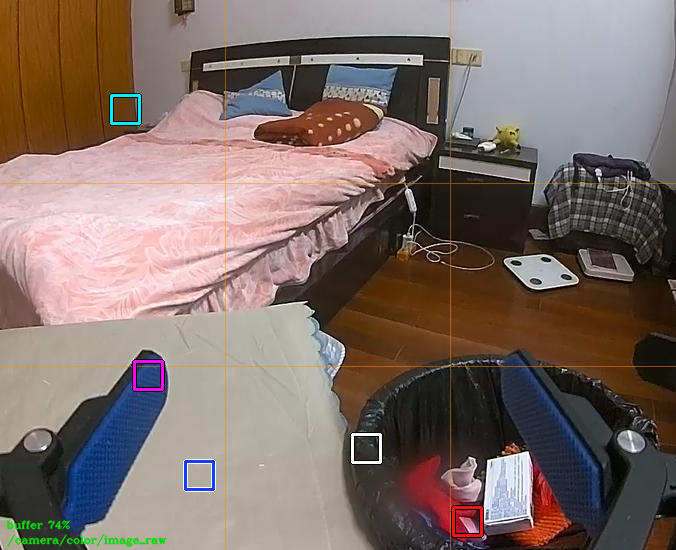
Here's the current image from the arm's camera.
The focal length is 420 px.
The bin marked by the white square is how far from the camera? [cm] 37.5 cm from the camera.
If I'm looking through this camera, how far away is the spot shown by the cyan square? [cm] That's 326.2 cm.
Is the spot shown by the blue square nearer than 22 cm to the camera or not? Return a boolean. false
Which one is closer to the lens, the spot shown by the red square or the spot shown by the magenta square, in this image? It's the spot shown by the magenta square.
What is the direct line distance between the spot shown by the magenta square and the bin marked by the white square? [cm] That's roughly 31.2 cm.
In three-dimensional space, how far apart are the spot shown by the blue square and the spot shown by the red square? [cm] About 30.4 cm.
